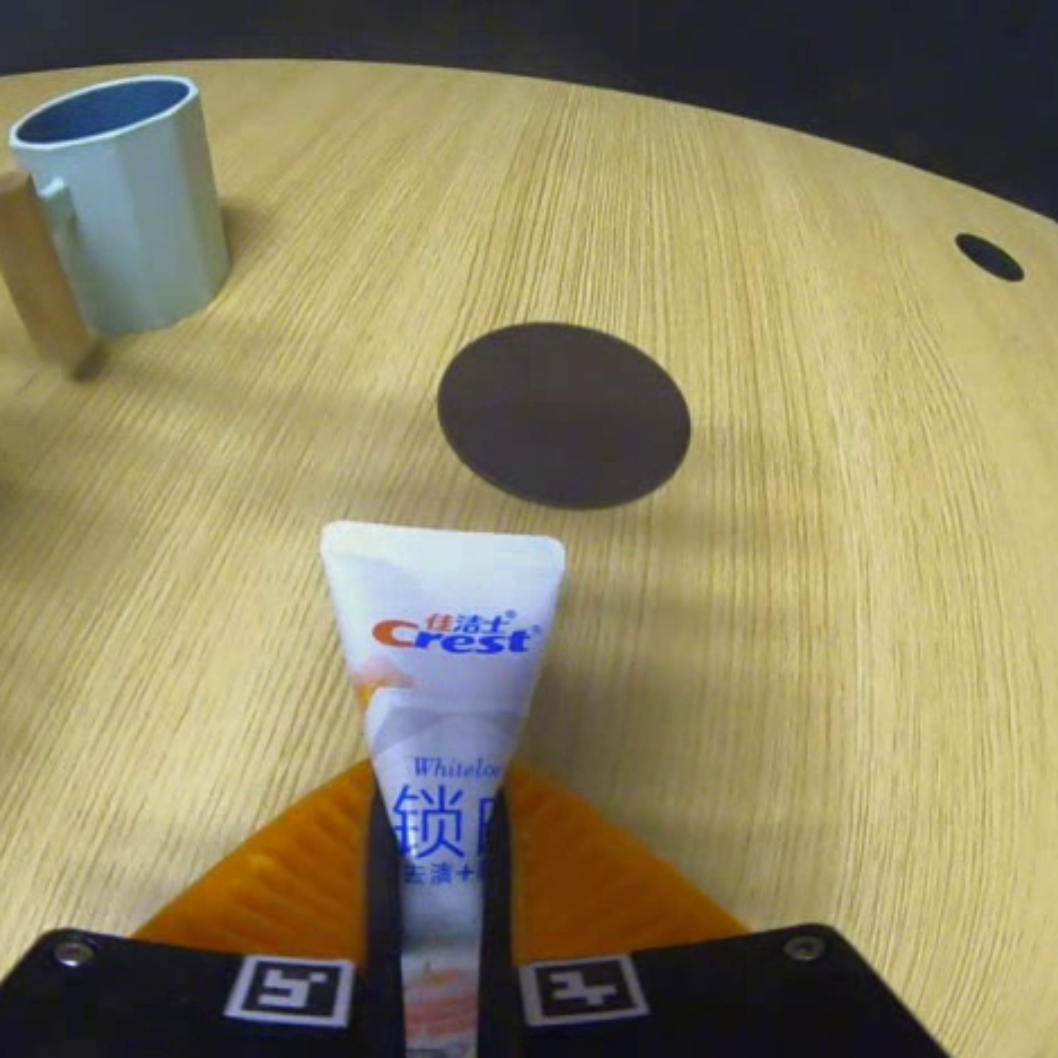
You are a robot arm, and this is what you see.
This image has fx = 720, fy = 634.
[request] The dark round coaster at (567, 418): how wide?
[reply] That'd be about 8.8 cm.
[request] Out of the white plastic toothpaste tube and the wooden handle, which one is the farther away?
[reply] The wooden handle.
